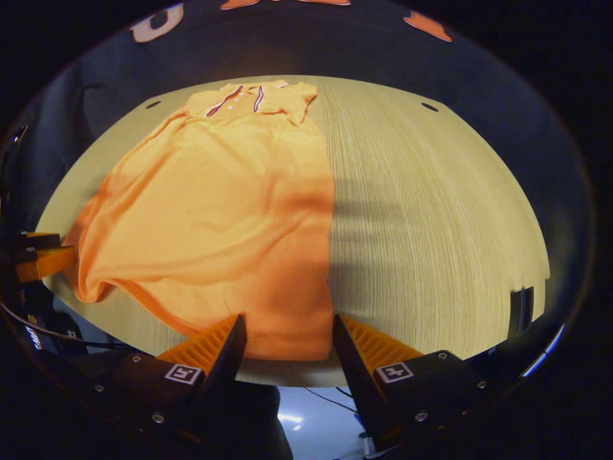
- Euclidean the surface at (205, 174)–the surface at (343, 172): 155 mm
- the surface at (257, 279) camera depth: 150 mm
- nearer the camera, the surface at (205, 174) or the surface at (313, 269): the surface at (313, 269)
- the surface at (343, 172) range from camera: 218 mm
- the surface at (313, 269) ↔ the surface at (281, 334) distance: 62 mm
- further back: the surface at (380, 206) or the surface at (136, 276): the surface at (380, 206)
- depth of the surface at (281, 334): 130 mm
